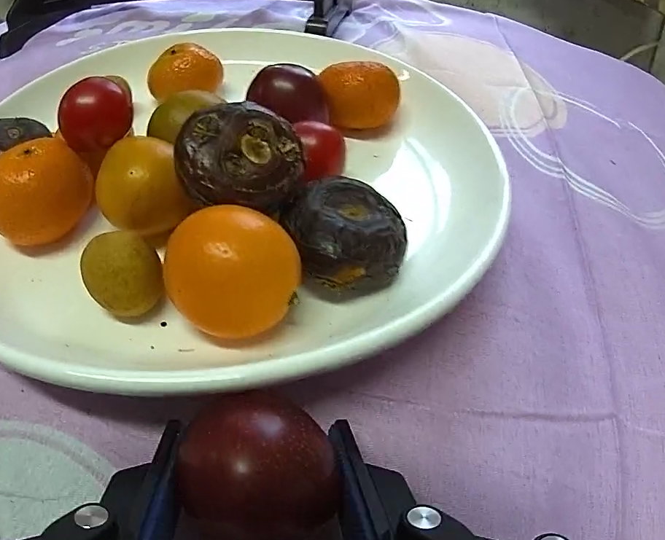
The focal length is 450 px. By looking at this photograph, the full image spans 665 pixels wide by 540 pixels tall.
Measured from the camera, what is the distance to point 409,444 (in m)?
0.127

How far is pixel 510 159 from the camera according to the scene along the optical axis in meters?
0.238

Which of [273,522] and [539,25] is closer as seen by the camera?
[273,522]

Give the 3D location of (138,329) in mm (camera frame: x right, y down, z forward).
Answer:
(-61, 18, 132)

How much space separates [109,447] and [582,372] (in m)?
0.167

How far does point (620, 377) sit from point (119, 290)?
0.606 ft

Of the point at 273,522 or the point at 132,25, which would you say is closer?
the point at 273,522

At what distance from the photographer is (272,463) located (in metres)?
0.086

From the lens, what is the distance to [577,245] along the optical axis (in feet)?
0.638

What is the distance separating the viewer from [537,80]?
31.5 cm

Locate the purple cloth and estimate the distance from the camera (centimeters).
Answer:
(622, 407), 14.0 centimeters

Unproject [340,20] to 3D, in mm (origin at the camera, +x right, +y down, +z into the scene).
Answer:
(16, -235, 377)

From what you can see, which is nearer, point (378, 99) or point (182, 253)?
point (182, 253)

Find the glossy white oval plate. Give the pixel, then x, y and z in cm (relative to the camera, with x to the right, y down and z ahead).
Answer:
(440, 290), at (3.0, 0.5, 12.3)

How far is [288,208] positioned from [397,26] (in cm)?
30.8

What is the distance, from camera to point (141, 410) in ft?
0.400

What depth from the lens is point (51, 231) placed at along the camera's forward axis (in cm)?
14.4

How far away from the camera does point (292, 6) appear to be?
393mm

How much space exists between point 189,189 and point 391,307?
0.072 metres
